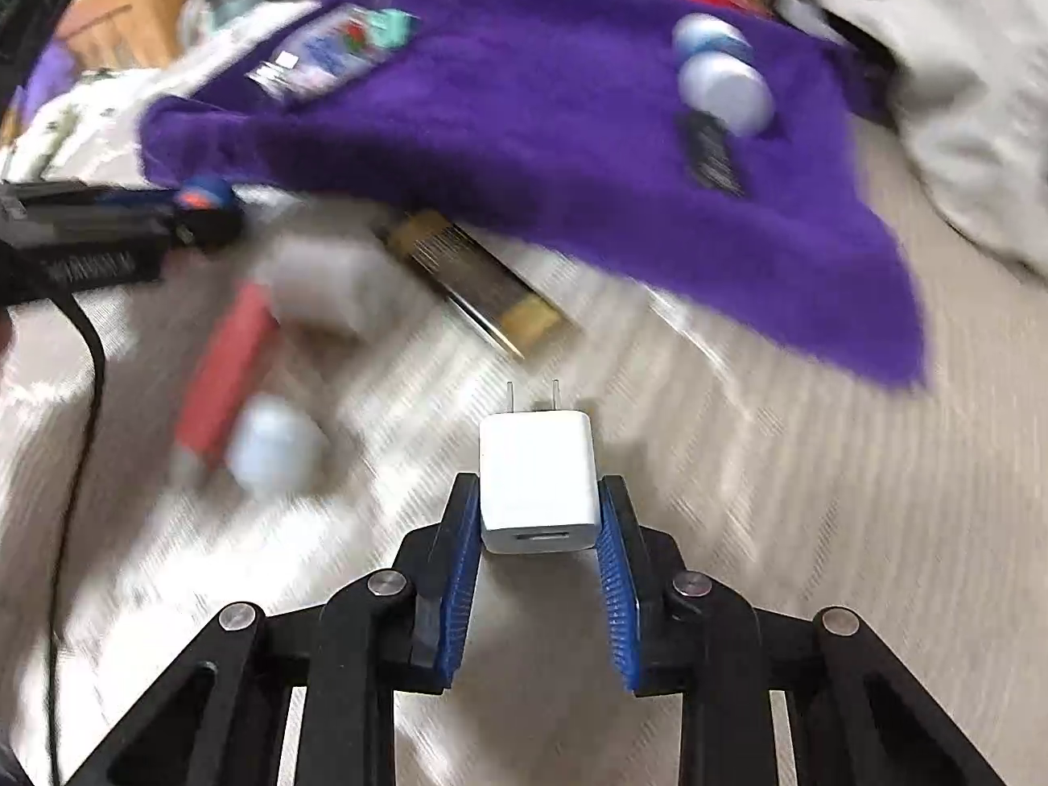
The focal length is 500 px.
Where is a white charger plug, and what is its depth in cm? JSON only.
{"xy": [538, 488], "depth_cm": 10.7}
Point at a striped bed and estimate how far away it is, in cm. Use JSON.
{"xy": [893, 540], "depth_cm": 11.9}
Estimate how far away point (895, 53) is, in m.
0.16
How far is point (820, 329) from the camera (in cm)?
14.5
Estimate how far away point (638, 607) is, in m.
0.07
